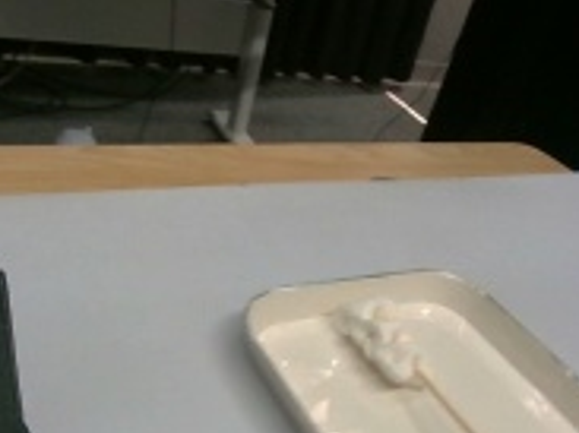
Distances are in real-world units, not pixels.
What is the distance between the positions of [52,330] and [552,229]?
37.8cm

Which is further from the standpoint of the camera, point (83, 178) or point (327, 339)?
point (83, 178)

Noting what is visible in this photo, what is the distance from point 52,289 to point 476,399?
21.2cm

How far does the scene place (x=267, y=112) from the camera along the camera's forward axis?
7.503ft

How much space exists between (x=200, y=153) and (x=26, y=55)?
5.679ft

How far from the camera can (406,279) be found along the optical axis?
0.378 m

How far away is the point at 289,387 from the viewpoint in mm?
280

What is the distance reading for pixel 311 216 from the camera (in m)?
0.449

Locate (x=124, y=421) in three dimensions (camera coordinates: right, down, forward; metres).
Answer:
(-0.066, 0.082, 0.267)

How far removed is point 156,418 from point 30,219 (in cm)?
15.5

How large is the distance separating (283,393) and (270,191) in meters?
0.206

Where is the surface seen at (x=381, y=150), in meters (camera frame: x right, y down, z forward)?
(0.082, -0.059, 0.628)

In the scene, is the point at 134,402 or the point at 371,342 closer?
the point at 134,402

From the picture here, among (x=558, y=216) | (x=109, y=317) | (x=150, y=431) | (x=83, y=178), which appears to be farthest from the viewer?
(x=558, y=216)

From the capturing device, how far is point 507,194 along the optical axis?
55.8cm

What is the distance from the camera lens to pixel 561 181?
0.615 metres

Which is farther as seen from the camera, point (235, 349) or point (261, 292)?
point (261, 292)

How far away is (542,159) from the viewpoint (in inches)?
27.77

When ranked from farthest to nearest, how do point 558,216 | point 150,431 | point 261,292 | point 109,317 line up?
point 558,216, point 261,292, point 109,317, point 150,431

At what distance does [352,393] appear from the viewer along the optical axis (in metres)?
0.312

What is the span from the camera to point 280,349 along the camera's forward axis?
0.325 meters

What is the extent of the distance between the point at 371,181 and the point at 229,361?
0.245 m

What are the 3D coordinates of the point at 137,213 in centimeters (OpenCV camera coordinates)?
(-8.9, -0.1, 40.2)
